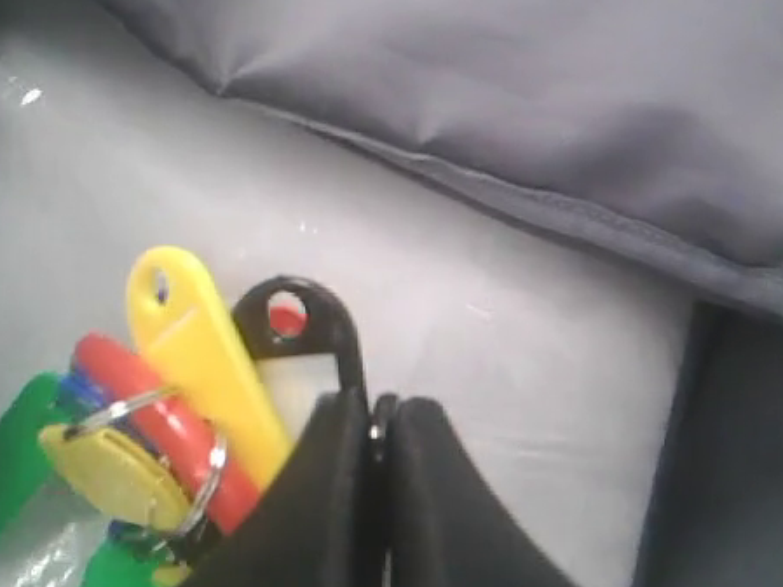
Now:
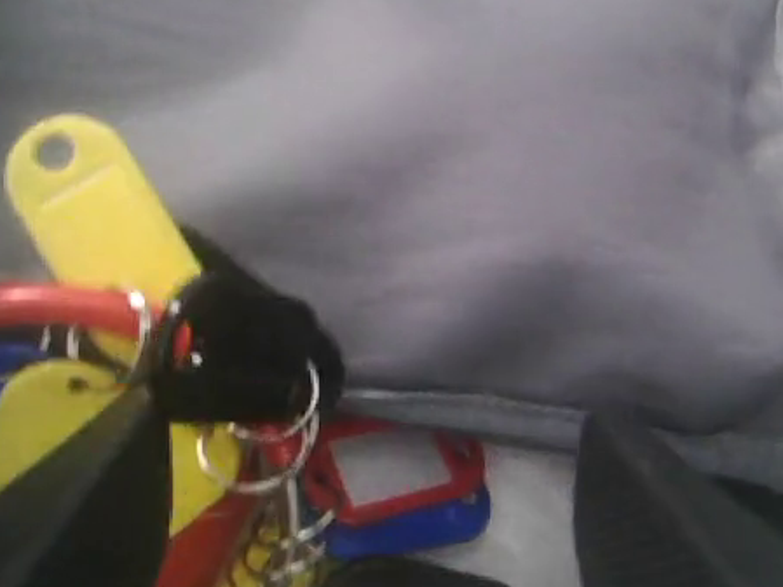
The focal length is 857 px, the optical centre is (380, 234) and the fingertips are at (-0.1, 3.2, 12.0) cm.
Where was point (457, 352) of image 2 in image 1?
[578, 165]
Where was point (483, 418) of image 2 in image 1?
[581, 224]
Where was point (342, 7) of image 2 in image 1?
out of view
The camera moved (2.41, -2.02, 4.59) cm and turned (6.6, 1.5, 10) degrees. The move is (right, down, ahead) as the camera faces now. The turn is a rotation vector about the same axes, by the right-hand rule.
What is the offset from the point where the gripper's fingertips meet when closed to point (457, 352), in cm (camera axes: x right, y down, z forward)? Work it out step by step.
Match in image 1: (578, 165)
Lens distortion: small
Corrected for the turn = (578, 165) rotated by (-6.6, -1.5, -10) degrees = (547, 232)
Parallax in y = 232 - 352 = -120 px
Pixels from centre = 232 - 234 = -2 px
Depth = (focal length * move down - pixels from centre * move ahead) / parallax = (857 * (-2.02) - (-2) * 4.59) / (-120) = (-1731.14 - (-9.18)) / (-120) = -1721.96 / (-120) = 14.3 cm
Right of the camera = (x - centre x) * depth / focal length = (457 - 380) * 14.3 / 857 = 1.3 cm
Down from the camera = (y - centre y) * depth / focal length = (352 - 234) * 14.3 / 857 = 2.0 cm
From the fingertips = (right, down, depth) - fingertips = (1.3, 2.0, 14.3) - (-0.1, 3.2, 12.0) = (1.4, -1.2, 2.3) cm
Would the fingertips close on that exact spot? no
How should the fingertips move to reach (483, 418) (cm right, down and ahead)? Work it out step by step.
Match in image 1: (581, 224)
Lens distortion: small
Corrected for the turn = (581, 224) rotated by (-6.6, -1.5, -10) degrees = (562, 289)
Parallax in y = 289 - 418 = -129 px
Pixels from centre = 289 - 234 = 55 px
Depth = (focal length * move down - pixels from centre * move ahead) / parallax = (857 * (-2.02) - 55 * 4.59) / (-129) = (-1731.14 - 252.45) / (-129) = -1983.59 / (-129) = 15.4 cm
Right of the camera = (x - centre x) * depth / focal length = (483 - 380) * 15.4 / 857 = 1.9 cm
Down from the camera = (y - centre y) * depth / focal length = (418 - 234) * 15.4 / 857 = 3.3 cm
From the fingertips = (right, down, depth) - fingertips = (1.9, 3.3, 15.4) - (-0.1, 3.2, 12.0) = (2.0, 0.1, 3.4) cm
Would the fingertips close on that exact spot? no
